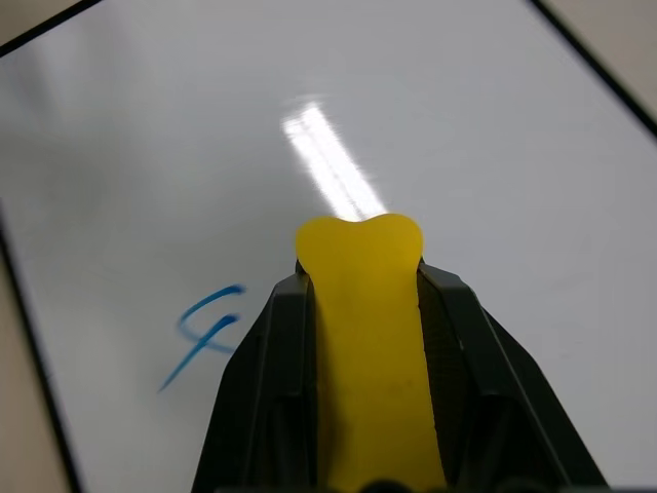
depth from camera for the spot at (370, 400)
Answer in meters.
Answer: 0.083 meters
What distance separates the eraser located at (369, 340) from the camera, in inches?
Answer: 3.4 inches
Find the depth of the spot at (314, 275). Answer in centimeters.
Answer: 9.2 centimeters
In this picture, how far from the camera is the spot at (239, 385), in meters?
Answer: 0.064 meters
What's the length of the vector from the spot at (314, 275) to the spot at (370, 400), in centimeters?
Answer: 2.9 centimeters
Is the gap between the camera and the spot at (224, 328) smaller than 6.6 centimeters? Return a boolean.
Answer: False
